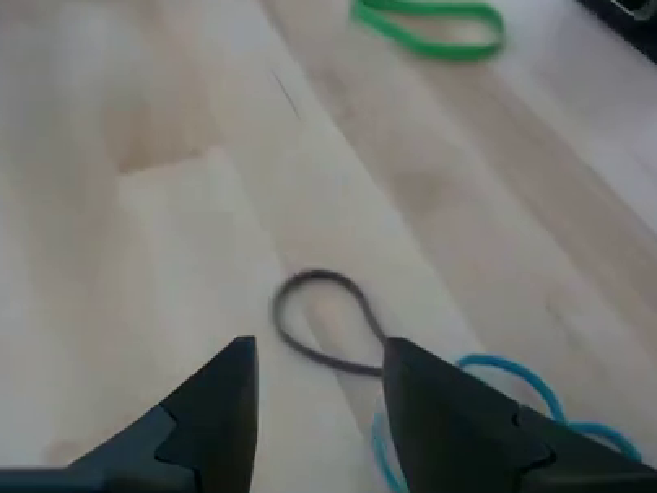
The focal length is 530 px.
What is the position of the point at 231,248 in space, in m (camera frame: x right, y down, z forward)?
(-0.034, 0.001, 0.183)

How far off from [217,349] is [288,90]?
121 mm

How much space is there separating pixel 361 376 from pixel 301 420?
0.02 metres

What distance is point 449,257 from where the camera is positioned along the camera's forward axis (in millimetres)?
185

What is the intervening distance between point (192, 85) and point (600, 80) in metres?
0.17

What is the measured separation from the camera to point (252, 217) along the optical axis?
19.1 cm

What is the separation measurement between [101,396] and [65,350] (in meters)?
0.02

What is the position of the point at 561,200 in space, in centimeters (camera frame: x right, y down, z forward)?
(8.4, -1.6, 20.1)

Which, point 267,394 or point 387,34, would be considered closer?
point 267,394

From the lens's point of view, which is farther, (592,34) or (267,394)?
(592,34)

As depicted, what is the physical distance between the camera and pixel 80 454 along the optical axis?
142 millimetres

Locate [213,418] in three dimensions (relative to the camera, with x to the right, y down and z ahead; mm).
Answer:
(-15, 23, 68)

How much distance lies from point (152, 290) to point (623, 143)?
18.7 cm

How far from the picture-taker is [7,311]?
0.541 ft

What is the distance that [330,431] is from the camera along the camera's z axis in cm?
15.0

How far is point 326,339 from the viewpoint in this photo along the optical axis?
0.17 m

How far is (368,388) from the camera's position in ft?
0.52

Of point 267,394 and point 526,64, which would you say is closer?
point 267,394

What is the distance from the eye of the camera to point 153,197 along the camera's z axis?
0.19m

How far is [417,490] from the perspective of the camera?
0.09 m

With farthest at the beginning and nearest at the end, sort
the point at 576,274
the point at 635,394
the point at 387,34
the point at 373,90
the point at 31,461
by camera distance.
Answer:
1. the point at 387,34
2. the point at 373,90
3. the point at 576,274
4. the point at 635,394
5. the point at 31,461

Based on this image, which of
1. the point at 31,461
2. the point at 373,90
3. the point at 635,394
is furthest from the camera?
the point at 373,90

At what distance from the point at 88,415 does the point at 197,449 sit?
0.11 meters
